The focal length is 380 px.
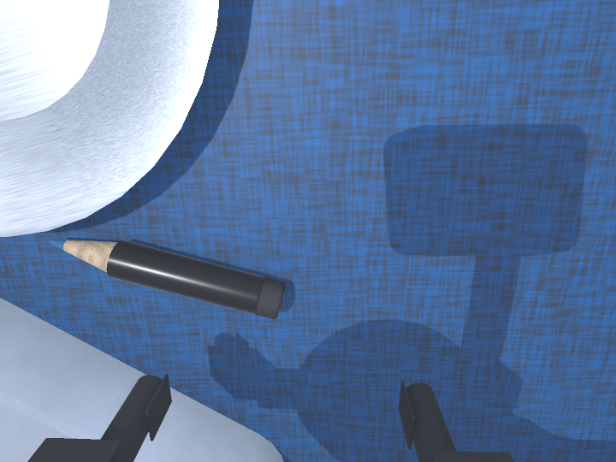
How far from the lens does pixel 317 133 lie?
14.3 cm

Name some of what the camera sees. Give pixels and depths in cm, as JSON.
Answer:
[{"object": "marker", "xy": [180, 275], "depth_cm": 14.8}]

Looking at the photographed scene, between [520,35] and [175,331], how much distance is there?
0.183 meters

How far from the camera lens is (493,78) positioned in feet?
0.440

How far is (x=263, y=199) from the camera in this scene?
152 millimetres

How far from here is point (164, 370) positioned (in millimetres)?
183

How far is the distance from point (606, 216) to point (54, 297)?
0.238 m

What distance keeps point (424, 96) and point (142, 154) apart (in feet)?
0.337

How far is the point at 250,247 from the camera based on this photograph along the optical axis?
0.160 meters

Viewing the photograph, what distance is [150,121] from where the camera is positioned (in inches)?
5.03

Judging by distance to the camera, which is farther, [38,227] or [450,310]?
[450,310]

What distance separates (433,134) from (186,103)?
0.089 meters

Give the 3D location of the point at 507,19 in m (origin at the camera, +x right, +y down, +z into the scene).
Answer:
(0.068, -0.072, 0.128)

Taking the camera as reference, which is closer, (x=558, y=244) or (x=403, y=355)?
(x=558, y=244)

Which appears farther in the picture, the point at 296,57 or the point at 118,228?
the point at 118,228

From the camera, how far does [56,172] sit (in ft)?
0.454

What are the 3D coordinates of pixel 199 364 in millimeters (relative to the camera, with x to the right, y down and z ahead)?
(-52, 64, 181)

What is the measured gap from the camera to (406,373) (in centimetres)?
17.7
